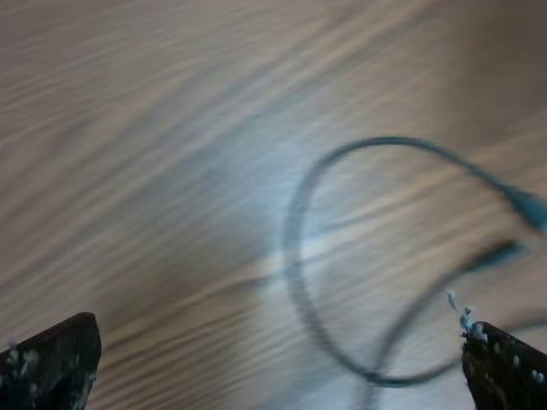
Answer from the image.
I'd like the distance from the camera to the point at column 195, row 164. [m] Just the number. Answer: 0.223
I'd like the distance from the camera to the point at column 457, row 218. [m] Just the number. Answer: 0.232
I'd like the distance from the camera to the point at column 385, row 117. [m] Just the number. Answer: 0.235
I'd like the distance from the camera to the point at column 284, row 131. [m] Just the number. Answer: 0.229
